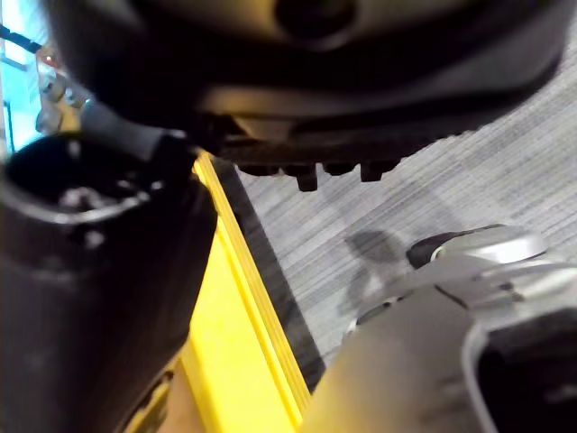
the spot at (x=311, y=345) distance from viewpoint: 71 cm
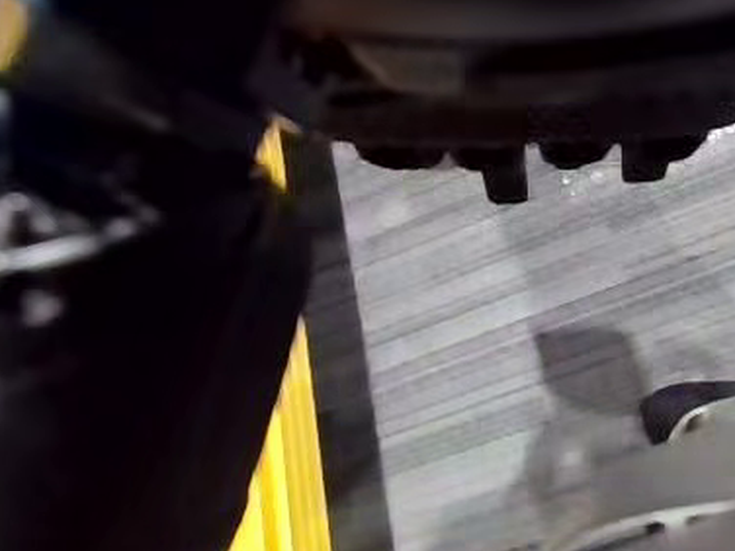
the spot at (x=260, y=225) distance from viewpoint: 7 cm
